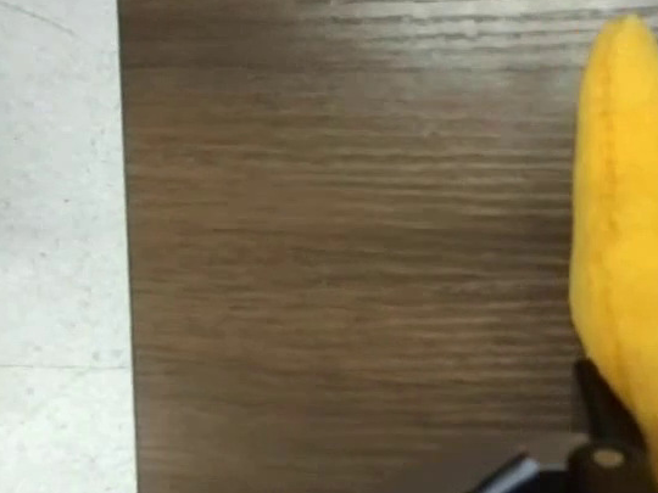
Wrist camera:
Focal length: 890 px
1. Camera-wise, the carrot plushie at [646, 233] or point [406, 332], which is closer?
The carrot plushie at [646, 233] is closest.
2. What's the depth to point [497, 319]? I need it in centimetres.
I'd say 18.7 centimetres.
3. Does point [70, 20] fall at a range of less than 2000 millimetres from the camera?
Yes.
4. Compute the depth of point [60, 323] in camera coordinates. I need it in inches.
The camera is 40.8 inches from point [60, 323].
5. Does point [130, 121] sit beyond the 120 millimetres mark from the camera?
Yes.
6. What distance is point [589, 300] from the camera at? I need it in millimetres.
I'd estimate 149 millimetres.
